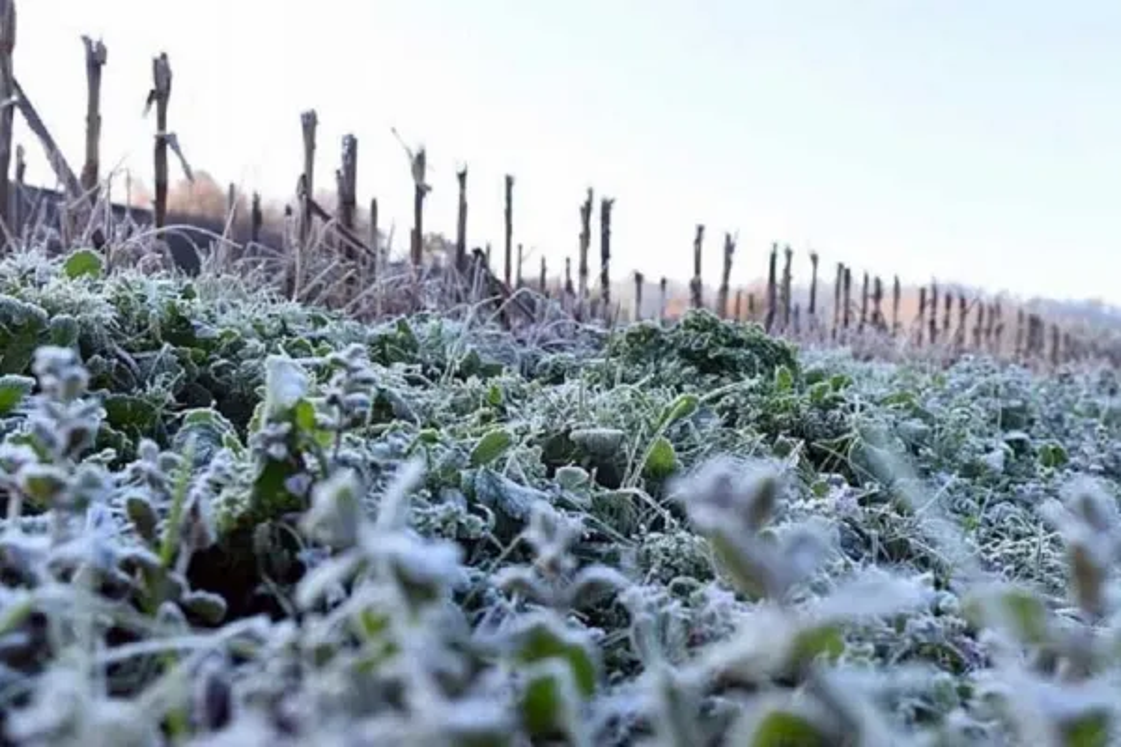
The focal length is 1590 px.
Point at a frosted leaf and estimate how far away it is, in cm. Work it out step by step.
Position in the image: (335, 510)
Edges: (327, 544), (348, 469)
Apparent span = sqrt((348 - 327)^2 + (544 - 469)^2) = 78 px
Actual span: about 2.0 cm
Distance = focal length * actual span / apparent span = 1590 * 2.0 / 78 = 40.8 cm
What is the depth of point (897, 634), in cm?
59.3
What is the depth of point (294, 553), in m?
0.568
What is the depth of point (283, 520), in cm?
56.6
